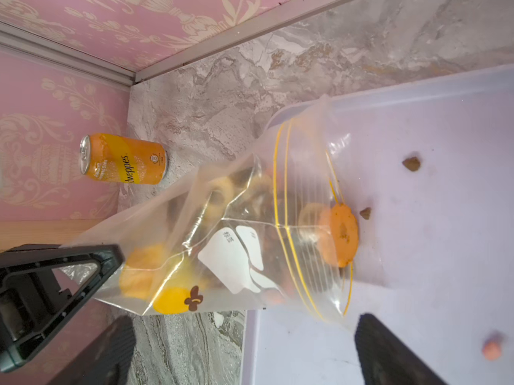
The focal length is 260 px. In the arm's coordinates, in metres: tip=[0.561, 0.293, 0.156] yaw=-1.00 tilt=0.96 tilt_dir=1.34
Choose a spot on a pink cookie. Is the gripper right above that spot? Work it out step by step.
Pink cookie: at (492, 349)
Where the gripper would land: (372, 282)
Error right in the image ≈ 0.060 m
Error up in the image ≈ -0.024 m
Image right, in the arm's axes = (cos(yaw), sin(yaw)) = (cos(-1.00), sin(-1.00)) = (0.540, -0.841)
Image up, in the arm's axes = (-sin(yaw), cos(yaw)) = (0.841, 0.540)
Move = error right × image right + error up × image up = 0.060 × (0.540, -0.841) + (-0.024) × (0.841, 0.540) = (0.012, -0.063) m
Goal = tip + move = (0.561, 0.293) + (0.012, -0.063) = (0.573, 0.230) m
Distance to move = √(0.012² + (-0.063)²) = 0.064 m
Lined up (within 0.02 m)? 0.064 ≥ 0.02, so no
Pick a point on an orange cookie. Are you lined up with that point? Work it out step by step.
Orange cookie: at (342, 234)
Where the gripper would land: (372, 282)
Error right in the image ≈ -0.007 m
Error up in the image ≈ 0.032 m
Image right, in the arm's axes = (cos(yaw), sin(yaw)) = (cos(-1.00), sin(-1.00)) = (0.540, -0.841)
Image up, in the arm's axes = (-sin(yaw), cos(yaw)) = (0.841, 0.540)
Move = error right × image right + error up × image up = -0.007 × (0.540, -0.841) + 0.032 × (0.841, 0.540) = (0.023, 0.023) m
Goal = tip + move = (0.561, 0.293) + (0.023, 0.023) = (0.584, 0.316) m
Distance to move = √(0.023² + 0.023²) = 0.033 m
Lined up (within 0.02 m)? 0.033 ≥ 0.02, so no
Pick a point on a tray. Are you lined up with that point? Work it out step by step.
Tray: at (469, 118)
Where the gripper would land: (372, 282)
Error right in the image ≈ 0.064 m
Error up in the image ≈ 0.097 m
Image right, in the arm's axes = (cos(yaw), sin(yaw)) = (cos(-1.00), sin(-1.00)) = (0.540, -0.841)
Image up, in the arm's axes = (-sin(yaw), cos(yaw)) = (0.841, 0.540)
Move = error right × image right + error up × image up = 0.064 × (0.540, -0.841) + 0.097 × (0.841, 0.540) = (0.116, -0.001) m
Goal = tip + move = (0.561, 0.293) + (0.116, -0.001) = (0.677, 0.292) m
Distance to move = √(0.116² + (-0.001)²) = 0.116 m
Lined up (within 0.02 m)? 0.116 ≥ 0.02, so no
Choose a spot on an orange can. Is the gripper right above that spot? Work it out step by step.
Orange can: at (125, 160)
Where the gripper would land: (372, 282)
Error right in the image ≈ -0.299 m
Error up in the image ≈ 0.125 m
Image right, in the arm's axes = (cos(yaw), sin(yaw)) = (cos(-1.00), sin(-1.00)) = (0.540, -0.841)
Image up, in the arm's axes = (-sin(yaw), cos(yaw)) = (0.841, 0.540)
Move = error right × image right + error up × image up = -0.299 × (0.540, -0.841) + 0.125 × (0.841, 0.540) = (-0.056, 0.319) m
Goal = tip + move = (0.561, 0.293) + (-0.056, 0.319) = (0.505, 0.612) m
Distance to move = √((-0.056)² + 0.319²) = 0.324 m
Lined up (within 0.02 m)? 0.324 ≥ 0.02, so no
